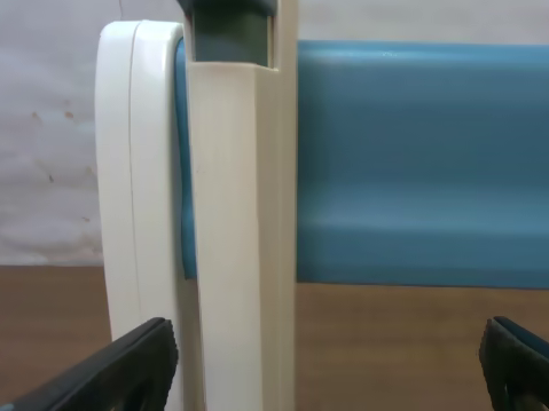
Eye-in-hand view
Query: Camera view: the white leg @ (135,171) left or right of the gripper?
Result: Left.
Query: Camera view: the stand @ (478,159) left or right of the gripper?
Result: Right.
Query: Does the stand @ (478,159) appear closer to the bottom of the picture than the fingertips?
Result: No.
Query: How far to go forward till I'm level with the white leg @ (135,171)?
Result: 26 mm.
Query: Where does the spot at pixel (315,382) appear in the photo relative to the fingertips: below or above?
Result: Below.
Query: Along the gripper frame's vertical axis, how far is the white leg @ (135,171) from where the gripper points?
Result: 32 mm up.
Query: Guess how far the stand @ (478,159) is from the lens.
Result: 114 mm.
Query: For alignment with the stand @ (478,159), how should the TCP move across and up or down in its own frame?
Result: 45 mm right / 33 mm up.
